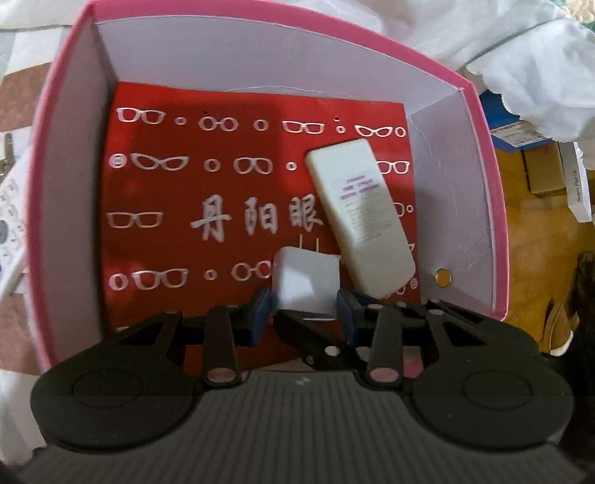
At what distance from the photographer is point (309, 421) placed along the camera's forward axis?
0.047 m

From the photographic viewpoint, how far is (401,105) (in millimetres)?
225

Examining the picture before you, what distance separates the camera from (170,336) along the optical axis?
7.5 centimetres

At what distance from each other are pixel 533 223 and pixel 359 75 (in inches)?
21.49

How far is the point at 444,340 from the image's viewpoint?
0.069 meters

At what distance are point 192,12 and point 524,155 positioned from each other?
64.9cm

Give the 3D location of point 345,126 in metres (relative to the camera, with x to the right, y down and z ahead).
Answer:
(0.037, -0.084, 0.215)

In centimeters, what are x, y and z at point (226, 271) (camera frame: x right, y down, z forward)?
(-4.5, 2.5, 16.7)

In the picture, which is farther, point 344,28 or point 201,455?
point 344,28

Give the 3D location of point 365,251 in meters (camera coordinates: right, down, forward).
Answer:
(0.047, 0.016, 0.195)

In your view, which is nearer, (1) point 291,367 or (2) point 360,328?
(2) point 360,328

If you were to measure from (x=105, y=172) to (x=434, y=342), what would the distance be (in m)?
0.182

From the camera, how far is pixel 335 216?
194mm

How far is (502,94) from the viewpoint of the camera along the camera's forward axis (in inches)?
9.58

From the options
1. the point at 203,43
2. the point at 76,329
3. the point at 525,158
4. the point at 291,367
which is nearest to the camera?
the point at 76,329

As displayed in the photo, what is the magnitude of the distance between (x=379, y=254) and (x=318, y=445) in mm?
170

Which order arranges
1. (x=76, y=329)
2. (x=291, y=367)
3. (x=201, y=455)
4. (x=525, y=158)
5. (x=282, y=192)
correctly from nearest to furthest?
(x=201, y=455), (x=76, y=329), (x=291, y=367), (x=282, y=192), (x=525, y=158)

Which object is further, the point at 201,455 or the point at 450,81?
the point at 450,81

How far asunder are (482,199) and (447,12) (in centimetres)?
17.9

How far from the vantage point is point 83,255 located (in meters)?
0.114

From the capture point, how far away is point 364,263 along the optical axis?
194 millimetres

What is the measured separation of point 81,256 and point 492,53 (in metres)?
0.436

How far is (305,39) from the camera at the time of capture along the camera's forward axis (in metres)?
0.139
